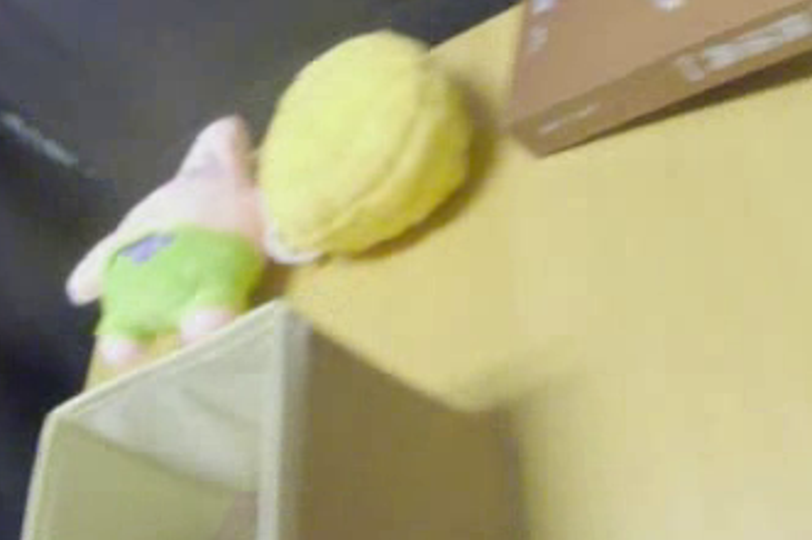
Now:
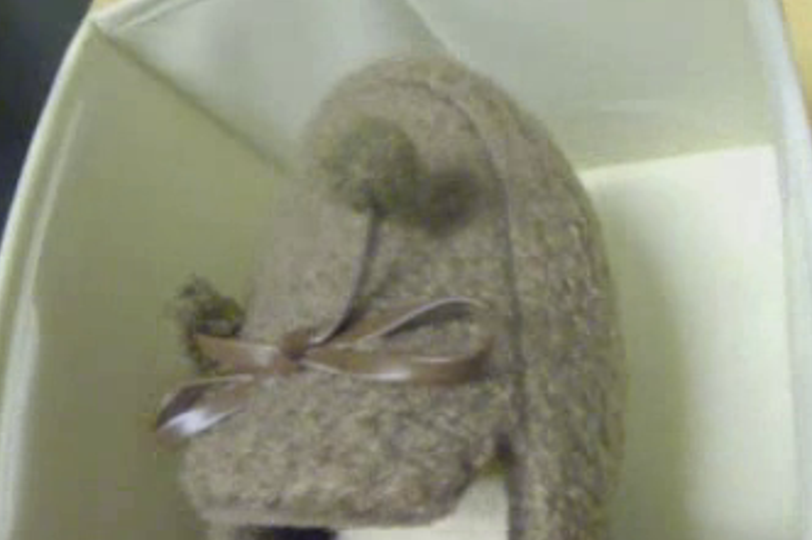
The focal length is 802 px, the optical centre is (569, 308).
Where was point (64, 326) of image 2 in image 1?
out of view
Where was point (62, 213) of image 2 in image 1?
[58, 530]
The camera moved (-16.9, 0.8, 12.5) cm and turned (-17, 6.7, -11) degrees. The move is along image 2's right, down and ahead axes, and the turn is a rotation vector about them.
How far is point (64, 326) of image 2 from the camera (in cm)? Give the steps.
Same point in image 1: out of view, so can't triangulate
Depth ≈ 19.5 cm
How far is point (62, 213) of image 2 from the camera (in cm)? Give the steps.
Same point in image 1: (58, 530)
Lens distortion: too large to triangulate
Depth ≈ 19.8 cm
